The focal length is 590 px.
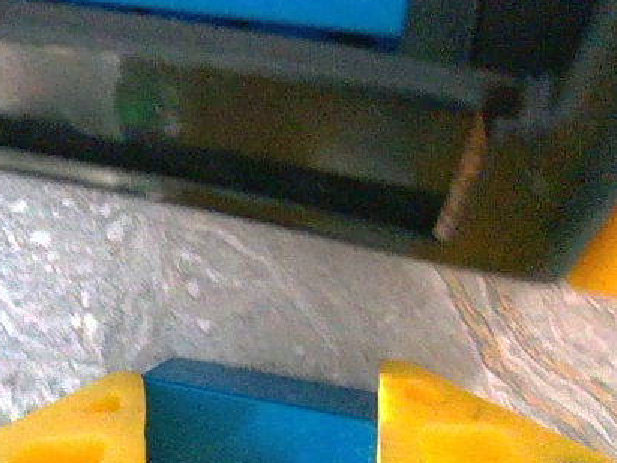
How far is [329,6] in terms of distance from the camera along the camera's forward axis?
0.072 metres

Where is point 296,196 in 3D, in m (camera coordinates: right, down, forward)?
(-0.002, -0.004, 0.073)

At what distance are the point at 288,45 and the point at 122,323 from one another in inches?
2.68

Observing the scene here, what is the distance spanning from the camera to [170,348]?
0.354 feet

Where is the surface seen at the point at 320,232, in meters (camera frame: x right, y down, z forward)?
(0.001, 0.000, 0.075)

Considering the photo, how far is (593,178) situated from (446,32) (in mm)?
53

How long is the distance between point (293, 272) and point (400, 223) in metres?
0.038

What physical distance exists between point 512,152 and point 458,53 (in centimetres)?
4.8

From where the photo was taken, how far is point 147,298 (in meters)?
0.108

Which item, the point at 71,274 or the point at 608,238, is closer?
the point at 608,238

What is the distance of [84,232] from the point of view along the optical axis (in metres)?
0.109

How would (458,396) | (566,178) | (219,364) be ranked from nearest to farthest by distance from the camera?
1. (566,178)
2. (458,396)
3. (219,364)

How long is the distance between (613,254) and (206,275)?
66 millimetres

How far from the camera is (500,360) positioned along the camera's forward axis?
0.105m

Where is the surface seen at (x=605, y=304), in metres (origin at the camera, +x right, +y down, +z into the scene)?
(0.050, 0.012, 0.104)

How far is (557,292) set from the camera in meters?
0.105

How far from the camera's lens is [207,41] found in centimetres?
6.2

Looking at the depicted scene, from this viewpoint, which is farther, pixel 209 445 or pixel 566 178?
pixel 209 445

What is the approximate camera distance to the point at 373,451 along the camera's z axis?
3.53 inches

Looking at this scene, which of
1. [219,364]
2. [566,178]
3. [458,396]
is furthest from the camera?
[219,364]

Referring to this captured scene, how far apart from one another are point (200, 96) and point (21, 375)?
7.5 cm

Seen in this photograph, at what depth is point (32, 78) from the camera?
0.222 ft

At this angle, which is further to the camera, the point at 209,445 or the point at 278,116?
the point at 209,445
